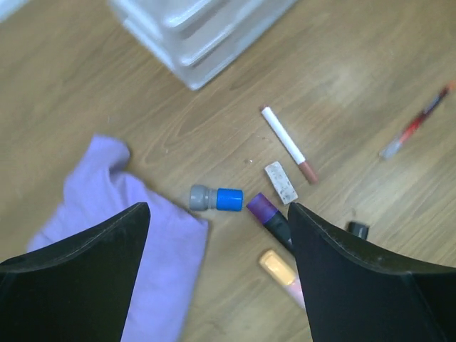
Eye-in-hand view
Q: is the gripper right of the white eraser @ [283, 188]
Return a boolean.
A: False
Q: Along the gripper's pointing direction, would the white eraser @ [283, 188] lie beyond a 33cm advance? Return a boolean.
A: False
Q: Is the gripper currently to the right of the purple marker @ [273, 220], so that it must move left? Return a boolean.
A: False
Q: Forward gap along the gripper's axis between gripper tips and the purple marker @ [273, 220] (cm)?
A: 9.6
